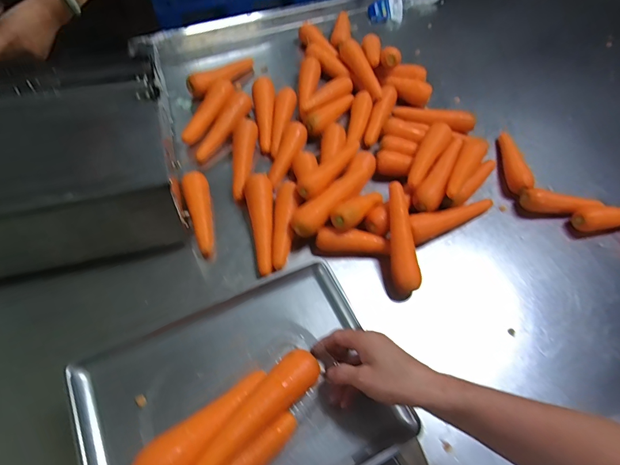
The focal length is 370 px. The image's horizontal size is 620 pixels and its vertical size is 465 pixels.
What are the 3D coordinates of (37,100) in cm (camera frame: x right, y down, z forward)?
(-40.8, -19.7, 54.4)

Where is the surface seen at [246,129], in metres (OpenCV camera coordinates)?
(-0.125, -0.201, 0.725)

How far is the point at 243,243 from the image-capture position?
64.2 centimetres

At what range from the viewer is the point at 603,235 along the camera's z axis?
2.330 feet

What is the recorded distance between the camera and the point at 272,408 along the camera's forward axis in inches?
14.52

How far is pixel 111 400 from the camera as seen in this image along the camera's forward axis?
40.3 cm

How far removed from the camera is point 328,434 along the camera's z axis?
0.405m

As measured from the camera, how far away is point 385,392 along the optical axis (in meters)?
0.358

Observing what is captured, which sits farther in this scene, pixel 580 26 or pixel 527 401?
pixel 580 26

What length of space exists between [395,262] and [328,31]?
725 mm

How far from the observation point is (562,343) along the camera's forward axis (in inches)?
23.66

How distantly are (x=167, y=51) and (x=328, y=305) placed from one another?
0.749 metres

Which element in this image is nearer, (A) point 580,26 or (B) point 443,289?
(B) point 443,289

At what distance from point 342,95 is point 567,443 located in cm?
69.8

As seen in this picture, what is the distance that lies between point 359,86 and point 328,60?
0.110 m

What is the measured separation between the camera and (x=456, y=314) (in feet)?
2.047

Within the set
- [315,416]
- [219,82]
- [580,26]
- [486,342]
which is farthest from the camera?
[580,26]

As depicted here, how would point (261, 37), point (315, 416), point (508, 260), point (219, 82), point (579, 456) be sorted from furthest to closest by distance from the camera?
point (261, 37), point (219, 82), point (508, 260), point (315, 416), point (579, 456)

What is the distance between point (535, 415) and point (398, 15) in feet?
3.302

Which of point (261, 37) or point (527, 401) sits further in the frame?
point (261, 37)

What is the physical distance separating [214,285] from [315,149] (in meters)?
0.344

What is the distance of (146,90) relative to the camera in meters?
0.557

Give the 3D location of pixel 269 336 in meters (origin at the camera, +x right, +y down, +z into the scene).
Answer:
(-0.051, 0.130, 0.456)
